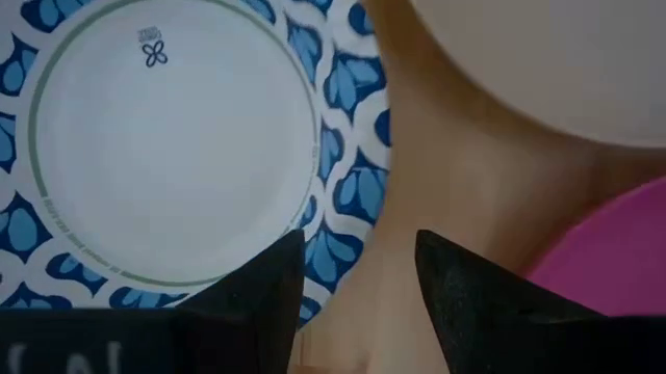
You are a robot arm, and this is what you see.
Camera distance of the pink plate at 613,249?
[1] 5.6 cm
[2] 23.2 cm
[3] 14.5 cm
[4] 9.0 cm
3

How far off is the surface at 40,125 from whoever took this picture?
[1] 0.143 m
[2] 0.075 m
1

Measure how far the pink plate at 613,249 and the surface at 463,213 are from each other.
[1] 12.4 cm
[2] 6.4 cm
2

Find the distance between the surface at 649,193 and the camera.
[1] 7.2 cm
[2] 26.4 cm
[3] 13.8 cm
3

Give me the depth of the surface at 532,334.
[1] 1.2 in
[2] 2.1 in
2

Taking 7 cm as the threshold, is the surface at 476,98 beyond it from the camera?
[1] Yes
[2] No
1

